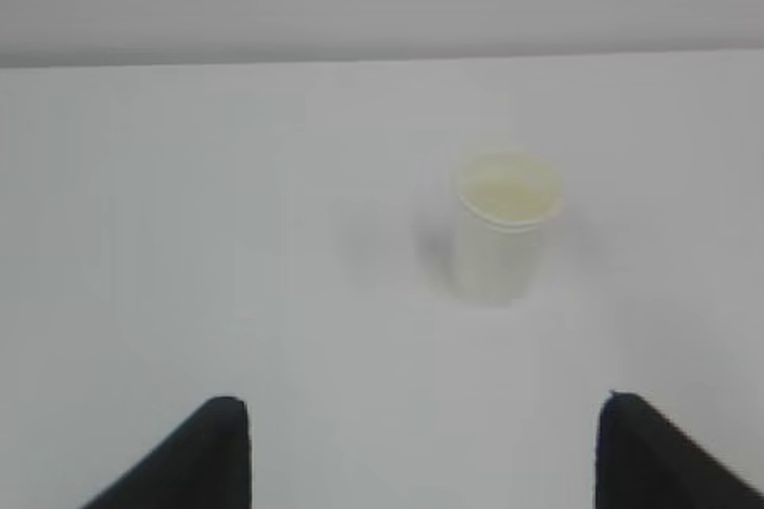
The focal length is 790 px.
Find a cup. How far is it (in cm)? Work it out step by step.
Pixel: (511, 191)
Edges: (506, 303), (510, 153)
Apparent size = √((510 - 506)² + (303 - 153)²) = 150 px
Actual size ≈ 9.9 cm
Depth = focal length × actual size / apparent size = 790 × 9.9 / 150 = 52.1 cm
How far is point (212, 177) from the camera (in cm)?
60.1
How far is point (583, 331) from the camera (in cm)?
51.3
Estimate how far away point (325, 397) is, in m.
0.462
